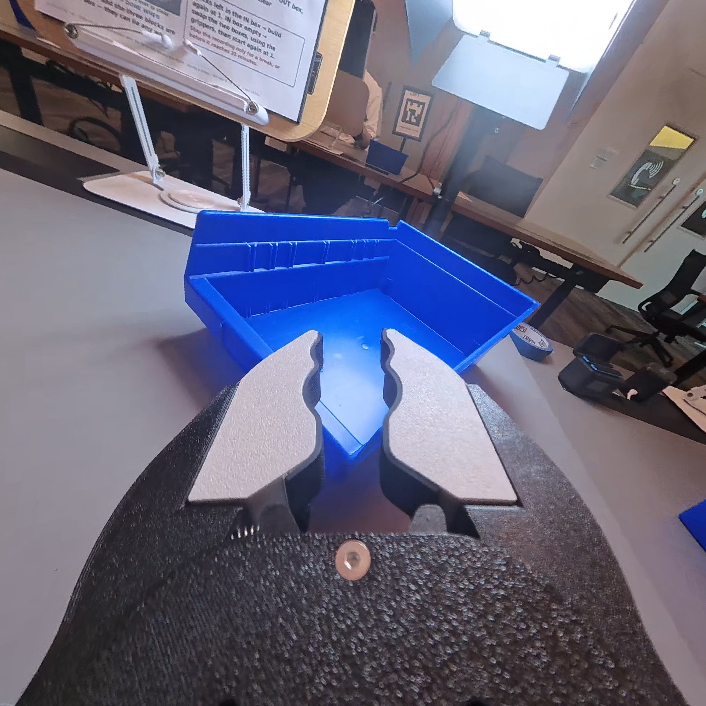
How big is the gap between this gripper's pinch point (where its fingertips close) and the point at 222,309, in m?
0.129

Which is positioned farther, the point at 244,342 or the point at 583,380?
the point at 583,380

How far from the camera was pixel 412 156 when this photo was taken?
8.124 feet

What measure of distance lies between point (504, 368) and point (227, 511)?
423 millimetres

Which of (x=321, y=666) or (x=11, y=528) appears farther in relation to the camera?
(x=11, y=528)

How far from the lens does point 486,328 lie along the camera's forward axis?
37.1cm

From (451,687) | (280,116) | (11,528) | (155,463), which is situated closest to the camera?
(451,687)

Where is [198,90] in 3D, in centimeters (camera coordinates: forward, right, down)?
(33.5, -17.4, -29.7)

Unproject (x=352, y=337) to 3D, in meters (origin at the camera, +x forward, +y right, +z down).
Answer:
(0.345, -0.001, -0.018)

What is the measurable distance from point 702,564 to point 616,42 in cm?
514.6

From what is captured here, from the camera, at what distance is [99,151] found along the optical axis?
50.9 cm

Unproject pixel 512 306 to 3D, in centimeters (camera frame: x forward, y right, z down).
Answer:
(34.7, 18.7, -5.5)

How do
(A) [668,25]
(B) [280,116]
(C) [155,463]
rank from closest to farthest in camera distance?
(C) [155,463] < (B) [280,116] < (A) [668,25]

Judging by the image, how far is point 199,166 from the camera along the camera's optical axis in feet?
5.949

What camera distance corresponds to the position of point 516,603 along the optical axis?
45 millimetres

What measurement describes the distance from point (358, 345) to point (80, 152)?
1.854ft

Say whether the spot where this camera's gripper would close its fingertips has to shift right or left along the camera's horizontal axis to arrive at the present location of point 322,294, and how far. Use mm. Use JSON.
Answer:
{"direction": "left", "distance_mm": 38}

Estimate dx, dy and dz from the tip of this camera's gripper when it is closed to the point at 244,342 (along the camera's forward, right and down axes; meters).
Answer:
(0.063, -0.075, 0.001)

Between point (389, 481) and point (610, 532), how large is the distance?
0.305 meters

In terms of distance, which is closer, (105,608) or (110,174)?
(105,608)

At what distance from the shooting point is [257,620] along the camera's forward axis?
43 millimetres

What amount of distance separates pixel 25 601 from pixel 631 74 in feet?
18.172

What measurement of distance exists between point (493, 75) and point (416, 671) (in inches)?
23.43

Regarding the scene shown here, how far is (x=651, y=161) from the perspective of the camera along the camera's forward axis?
3.687 metres

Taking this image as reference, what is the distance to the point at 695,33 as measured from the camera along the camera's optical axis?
3.043m

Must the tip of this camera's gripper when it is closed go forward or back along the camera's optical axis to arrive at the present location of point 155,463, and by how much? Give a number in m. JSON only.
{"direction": "back", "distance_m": 0.074}

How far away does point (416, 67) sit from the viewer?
7.410 ft
